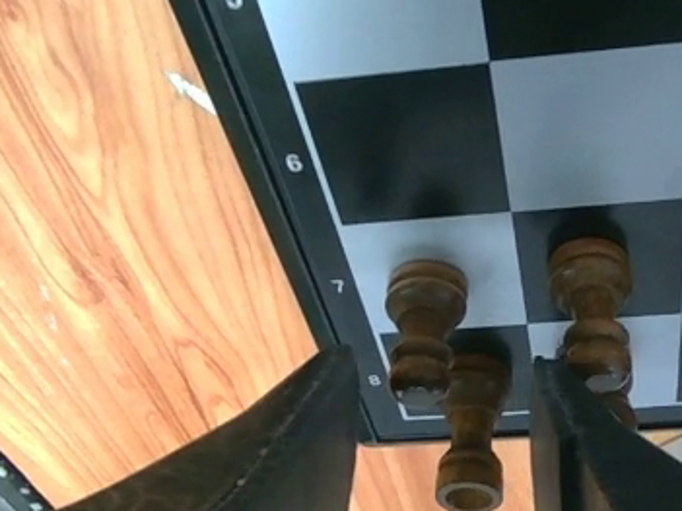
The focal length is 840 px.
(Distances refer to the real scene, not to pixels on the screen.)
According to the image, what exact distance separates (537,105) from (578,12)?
1.7 centimetres

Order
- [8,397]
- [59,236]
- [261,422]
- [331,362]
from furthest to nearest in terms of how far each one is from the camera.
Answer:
[8,397] → [59,236] → [331,362] → [261,422]

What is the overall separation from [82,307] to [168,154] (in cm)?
5.8

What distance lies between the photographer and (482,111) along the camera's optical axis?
13.5 centimetres

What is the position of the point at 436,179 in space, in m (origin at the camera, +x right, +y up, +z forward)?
(0.017, 0.013, 0.146)

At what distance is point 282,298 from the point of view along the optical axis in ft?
0.66

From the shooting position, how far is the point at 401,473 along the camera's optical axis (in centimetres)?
25.2

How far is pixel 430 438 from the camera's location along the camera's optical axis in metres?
0.21

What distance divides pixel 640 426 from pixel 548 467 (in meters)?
0.09

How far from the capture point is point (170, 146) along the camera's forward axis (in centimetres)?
17.2

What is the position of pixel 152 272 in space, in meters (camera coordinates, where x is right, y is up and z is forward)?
(-0.042, -0.004, 0.200)

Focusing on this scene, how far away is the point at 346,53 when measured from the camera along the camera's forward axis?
13.1 cm

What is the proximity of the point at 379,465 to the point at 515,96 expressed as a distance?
148mm

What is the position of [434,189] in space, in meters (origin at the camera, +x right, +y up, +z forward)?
(0.017, 0.012, 0.148)

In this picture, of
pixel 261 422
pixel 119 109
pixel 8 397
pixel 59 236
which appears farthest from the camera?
pixel 8 397

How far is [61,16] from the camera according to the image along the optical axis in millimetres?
154

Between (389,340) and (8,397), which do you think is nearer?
(389,340)

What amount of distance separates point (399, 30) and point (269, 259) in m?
0.08

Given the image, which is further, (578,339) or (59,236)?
(59,236)

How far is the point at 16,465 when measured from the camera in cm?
27.4

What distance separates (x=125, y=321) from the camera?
0.702 ft

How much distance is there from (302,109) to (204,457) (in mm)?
65
